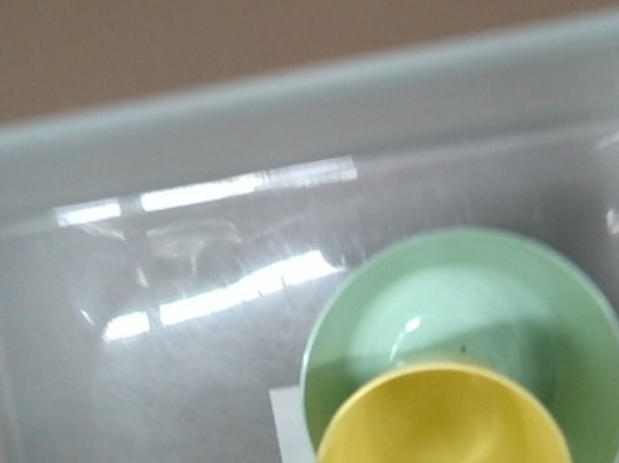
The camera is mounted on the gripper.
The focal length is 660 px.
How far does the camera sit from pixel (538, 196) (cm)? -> 28.1
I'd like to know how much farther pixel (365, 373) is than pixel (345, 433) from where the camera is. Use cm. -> 5.8
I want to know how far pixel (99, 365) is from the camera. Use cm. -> 30.8
